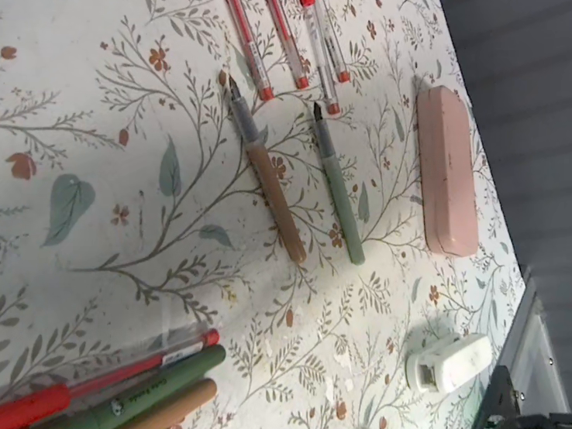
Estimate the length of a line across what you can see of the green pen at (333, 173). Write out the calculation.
Real span ~ 12.1 cm
Opposite edges: (313, 105), (360, 264)
Span in the image = sqrt((360 - 313)**2 + (264 - 105)**2) = 166 px
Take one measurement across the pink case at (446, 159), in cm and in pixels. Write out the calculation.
Real span ~ 16.6 cm
Opposite edges: (441, 86), (453, 255)
Span in the image = sqrt((453 - 441)**2 + (255 - 86)**2) = 169 px
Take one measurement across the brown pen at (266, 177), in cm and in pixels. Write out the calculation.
Real span ~ 12.6 cm
Opposite edges: (225, 74), (301, 263)
Span in the image = sqrt((301 - 225)**2 + (263 - 74)**2) = 204 px
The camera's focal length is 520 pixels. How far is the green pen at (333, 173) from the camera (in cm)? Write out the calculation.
Depth = focal length * real span / span in the image = 520 * 12.1 / 166 = 37.9 cm
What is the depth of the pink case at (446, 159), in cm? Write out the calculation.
Depth = focal length * real span / span in the image = 520 * 16.6 / 169 = 51.1 cm
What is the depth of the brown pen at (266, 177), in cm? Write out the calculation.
Depth = focal length * real span / span in the image = 520 * 12.6 / 204 = 32.1 cm
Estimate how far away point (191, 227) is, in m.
0.290
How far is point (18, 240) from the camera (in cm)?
21.7
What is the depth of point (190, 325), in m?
0.279
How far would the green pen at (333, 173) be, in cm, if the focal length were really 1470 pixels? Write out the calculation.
Depth = focal length * real span / span in the image = 1470 * 12.1 / 166 = 107.2 cm
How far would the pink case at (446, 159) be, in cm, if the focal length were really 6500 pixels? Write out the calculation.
Depth = focal length * real span / span in the image = 6500 * 16.6 / 169 = 638.5 cm
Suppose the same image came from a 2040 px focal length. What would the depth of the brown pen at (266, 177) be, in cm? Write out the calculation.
Depth = focal length * real span / span in the image = 2040 * 12.6 / 204 = 126.0 cm
